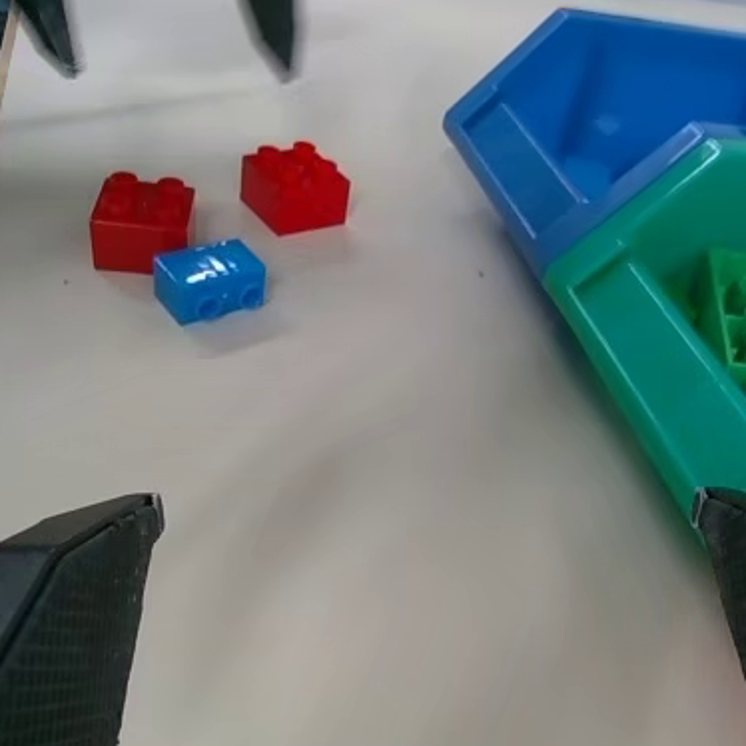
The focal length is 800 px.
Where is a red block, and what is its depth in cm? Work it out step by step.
Location: (138, 216)
Opposite edges: (93, 218), (190, 229)
Size in pixels = √((190 - 93)² + (229 - 218)²) = 98 px
Real size ≈ 3.1 cm
Depth = focal length · real size / size in pixels = 800 · 3.1 / 98 = 25.3 cm
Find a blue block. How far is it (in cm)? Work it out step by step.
Location: (204, 284)
Opposite edges: (156, 293), (263, 271)
Size in pixels = √((263 - 156)² + (293 - 271)²) = 109 px
Real size ≈ 3.7 cm
Depth = focal length · real size / size in pixels = 800 · 3.7 / 109 = 27.2 cm
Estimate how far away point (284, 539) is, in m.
0.205
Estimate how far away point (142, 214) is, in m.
0.268
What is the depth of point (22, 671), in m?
0.064
